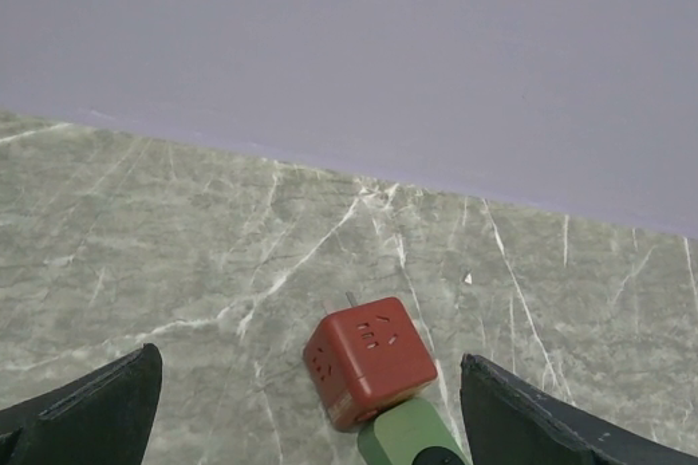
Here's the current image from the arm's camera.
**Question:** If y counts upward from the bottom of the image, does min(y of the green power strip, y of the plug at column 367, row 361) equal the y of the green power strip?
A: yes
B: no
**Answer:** A

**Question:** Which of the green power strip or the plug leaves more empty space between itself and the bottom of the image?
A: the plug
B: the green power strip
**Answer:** A

